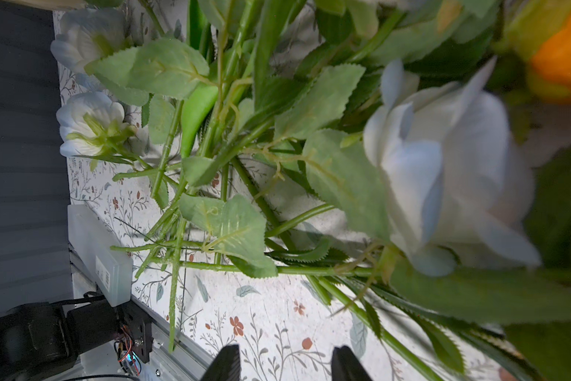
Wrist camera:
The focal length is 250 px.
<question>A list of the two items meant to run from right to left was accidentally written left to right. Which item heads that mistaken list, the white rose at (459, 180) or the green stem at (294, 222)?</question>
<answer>the green stem</answer>
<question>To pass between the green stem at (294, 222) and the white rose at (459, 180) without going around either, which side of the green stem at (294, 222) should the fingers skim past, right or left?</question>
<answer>right</answer>
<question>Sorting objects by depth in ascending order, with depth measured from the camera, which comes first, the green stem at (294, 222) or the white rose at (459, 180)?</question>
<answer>the white rose</answer>
